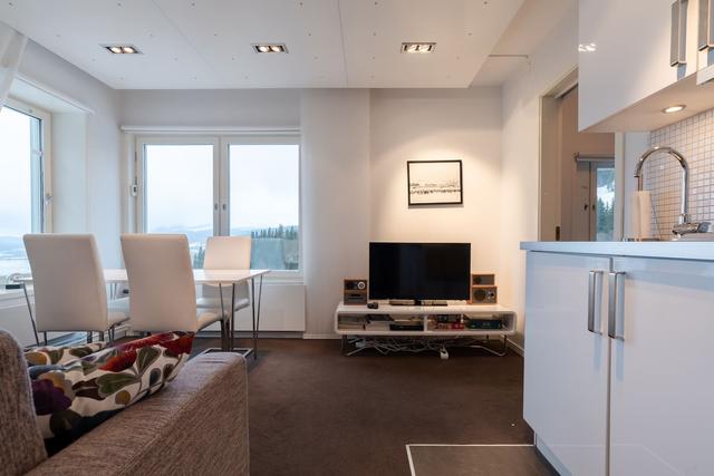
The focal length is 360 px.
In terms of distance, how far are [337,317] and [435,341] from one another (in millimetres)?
1033

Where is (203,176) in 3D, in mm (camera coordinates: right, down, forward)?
(-1708, -683, 3992)

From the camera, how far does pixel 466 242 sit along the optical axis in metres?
3.64

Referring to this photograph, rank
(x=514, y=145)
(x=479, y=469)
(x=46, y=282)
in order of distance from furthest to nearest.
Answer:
(x=514, y=145) → (x=46, y=282) → (x=479, y=469)

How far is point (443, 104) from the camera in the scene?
371cm

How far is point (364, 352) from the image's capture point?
10.6ft

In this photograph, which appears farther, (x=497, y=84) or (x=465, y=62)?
(x=497, y=84)

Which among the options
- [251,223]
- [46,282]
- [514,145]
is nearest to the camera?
[46,282]

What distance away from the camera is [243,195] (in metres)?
3.98

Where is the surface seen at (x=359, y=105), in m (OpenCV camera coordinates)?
(0.03, -1.33, 3.60)

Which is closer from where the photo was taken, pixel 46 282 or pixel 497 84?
pixel 46 282

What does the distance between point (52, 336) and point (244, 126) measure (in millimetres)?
2593

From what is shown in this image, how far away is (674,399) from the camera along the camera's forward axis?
861 mm

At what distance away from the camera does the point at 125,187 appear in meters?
3.91

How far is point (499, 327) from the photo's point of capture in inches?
125

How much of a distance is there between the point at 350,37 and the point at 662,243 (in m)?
2.33

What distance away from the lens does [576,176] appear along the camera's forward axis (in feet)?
13.3

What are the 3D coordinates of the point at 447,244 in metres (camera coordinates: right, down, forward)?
(0.84, 0.06, 3.30)

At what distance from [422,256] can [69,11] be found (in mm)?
3100

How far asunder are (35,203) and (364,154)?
3.05 m

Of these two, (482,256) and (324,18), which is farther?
(482,256)

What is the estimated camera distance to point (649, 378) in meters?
0.94

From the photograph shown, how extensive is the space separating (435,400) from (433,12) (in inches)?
96.3
